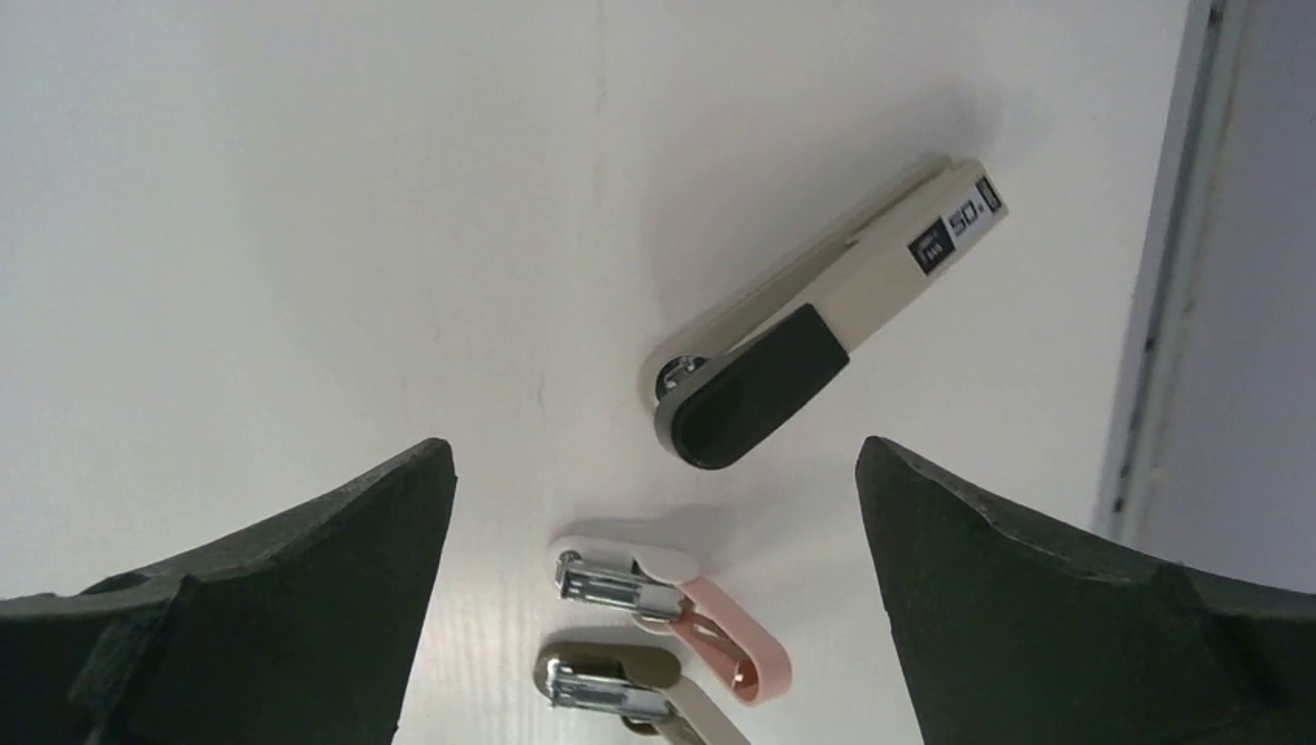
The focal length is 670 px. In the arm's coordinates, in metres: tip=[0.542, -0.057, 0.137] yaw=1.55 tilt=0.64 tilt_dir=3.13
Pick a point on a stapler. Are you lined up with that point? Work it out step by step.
Stapler: pixel (751, 360)
Where the gripper would land if lowered straight down: (657, 338)
Offset right in the image ≈ 0.030 m
Offset up in the image ≈ 0.005 m (measured parallel to the ground, though from here the point appears below the landing spot)
Image right, in the arm's axes = (cos(yaw), sin(yaw)) = (cos(1.55), sin(1.55)) = (0.021, 1.000)
Image up, in the arm's axes = (-sin(yaw), cos(yaw)) = (-1.000, 0.021)
Move = offset right * image right + offset up * image up = 0.030 * (0.021, 1.000) + 0.005 * (-1.000, 0.021) = (-0.004, 0.030) m
New position = tip + move = (0.542, -0.057) + (-0.004, 0.030) = (0.538, -0.027) m
Distance to move = sqrt((-0.004)^2 + 0.030^2) = 0.030 m
Lined up (within 0.02 m)? 0.030 >= 0.02, so no
